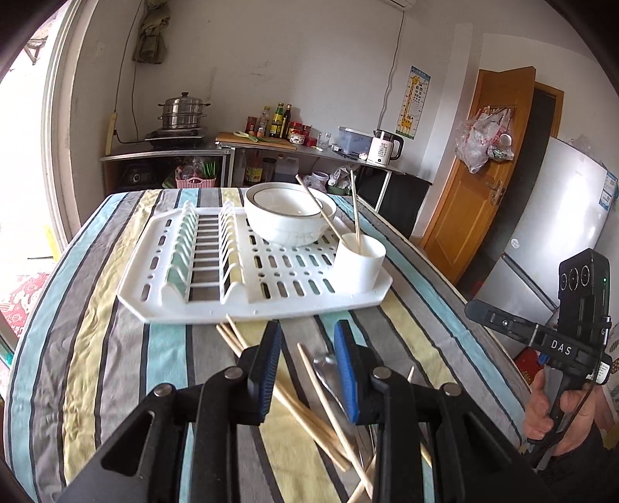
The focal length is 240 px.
<question>Pulled directly away from the camera, would the white cup lead the way ahead of the kettle?</question>
<answer>No.</answer>
<question>If the photo is cropped starting at the upper edge, would the kettle be removed before the white cup?</question>
<answer>Yes.</answer>
<question>Suppose the image is mirrored top-to-bottom; is the kettle then positioned higher in it than the white cup?</question>
<answer>No.</answer>
<question>Starting from the centre of the picture, which direction leads toward the white drying rack @ column 198, row 264, left or right?</question>
<answer>Left.</answer>
<question>If only a small patch of counter is free, is the white cup the worse one to put there rather than the kettle?</question>
<answer>No.</answer>
<question>With the camera held level facing north, which way from centre lies the white drying rack @ column 198, row 264, east or west?</question>
<answer>West.</answer>
